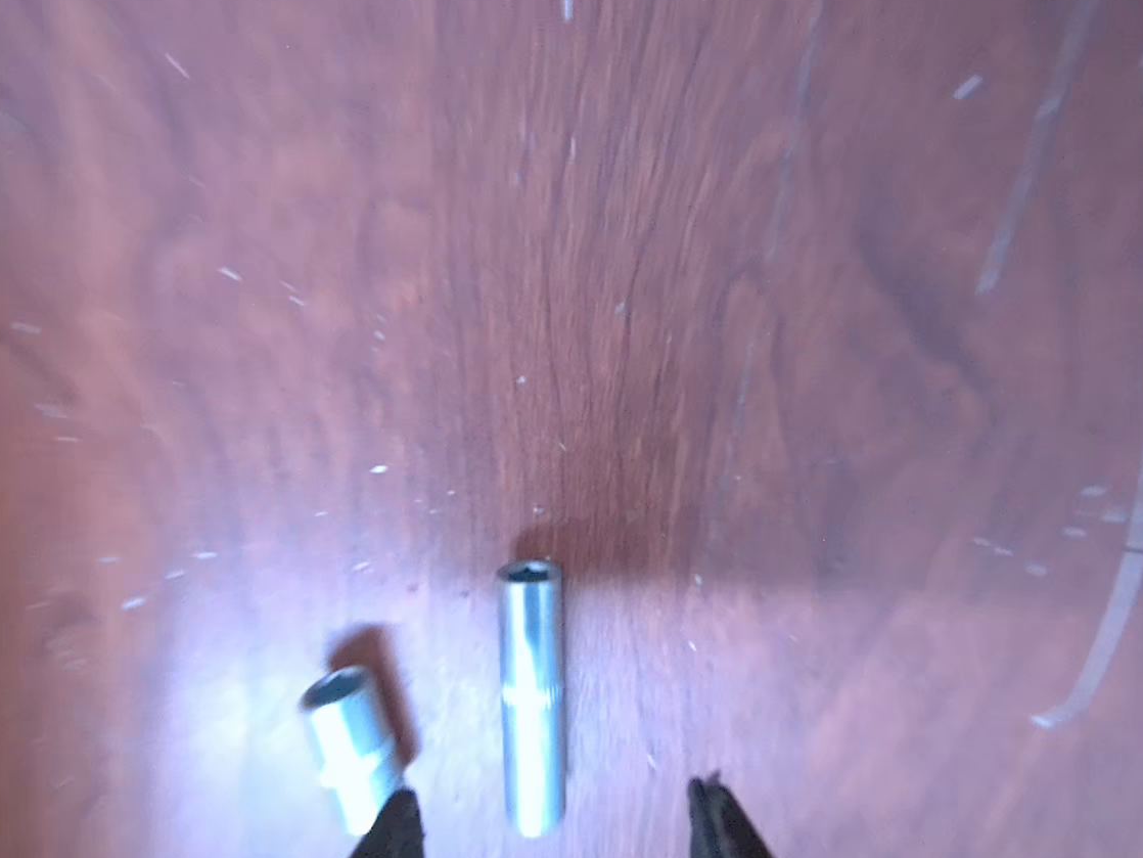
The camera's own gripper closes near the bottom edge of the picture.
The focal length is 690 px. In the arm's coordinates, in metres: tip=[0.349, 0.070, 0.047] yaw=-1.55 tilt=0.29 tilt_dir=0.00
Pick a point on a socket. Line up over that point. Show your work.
Socket: pixel (532, 698)
Where the gripper would land: (572, 699)
Error right in the picture: about -0.007 m
Error up in the picture: about 0.001 m
Picture right, in the arm's axes = (cos(yaw), sin(yaw)) = (cos(-1.55), sin(-1.55)) = (0.021, -1.000)
Picture up, in the arm's axes = (-sin(yaw), cos(yaw)) = (1.000, 0.021)
Move = error right * picture right + error up * picture up = -0.007 * (0.021, -1.000) + 0.001 * (1.000, 0.021) = (0.001, 0.007) m
Goal = tip + move = (0.349, 0.070) + (0.001, 0.007) = (0.350, 0.077) m
Distance to move = sqrt(0.001^2 + 0.007^2) = 0.007 m
Lined up before moving (within 0.02 m)? 0.007 < 0.02, so yes
